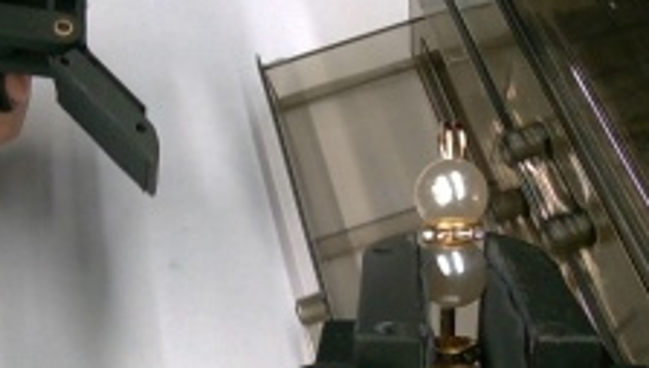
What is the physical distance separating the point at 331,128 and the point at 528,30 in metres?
0.125

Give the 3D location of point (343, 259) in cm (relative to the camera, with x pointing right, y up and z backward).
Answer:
(0.8, -2.9, -24.0)

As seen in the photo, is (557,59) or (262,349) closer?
(557,59)

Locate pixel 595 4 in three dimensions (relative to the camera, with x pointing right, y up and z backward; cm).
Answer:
(11.0, 7.2, -25.1)

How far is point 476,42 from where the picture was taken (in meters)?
0.191

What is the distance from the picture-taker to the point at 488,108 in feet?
0.637

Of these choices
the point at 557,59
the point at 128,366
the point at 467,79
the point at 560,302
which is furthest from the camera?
the point at 128,366

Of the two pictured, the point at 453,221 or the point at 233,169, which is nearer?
the point at 453,221

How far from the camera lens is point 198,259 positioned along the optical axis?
0.250 meters

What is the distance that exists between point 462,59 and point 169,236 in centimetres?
13.2

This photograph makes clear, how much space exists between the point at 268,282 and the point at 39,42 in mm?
111

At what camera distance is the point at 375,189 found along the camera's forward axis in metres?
0.252

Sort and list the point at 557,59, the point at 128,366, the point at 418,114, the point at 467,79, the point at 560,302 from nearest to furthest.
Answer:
the point at 560,302, the point at 557,59, the point at 467,79, the point at 128,366, the point at 418,114

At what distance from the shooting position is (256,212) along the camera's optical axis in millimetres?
256

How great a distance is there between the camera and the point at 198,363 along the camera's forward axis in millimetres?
229

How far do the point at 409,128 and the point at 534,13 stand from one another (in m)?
0.112

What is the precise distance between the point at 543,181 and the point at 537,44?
1.29 inches

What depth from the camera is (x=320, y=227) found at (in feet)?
0.811

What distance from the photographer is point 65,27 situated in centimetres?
18.7

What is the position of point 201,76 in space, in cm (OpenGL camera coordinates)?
(-5.4, 4.7, -29.2)

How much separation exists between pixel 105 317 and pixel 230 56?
0.415ft

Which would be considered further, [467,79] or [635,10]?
[635,10]

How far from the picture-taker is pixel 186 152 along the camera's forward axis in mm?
274
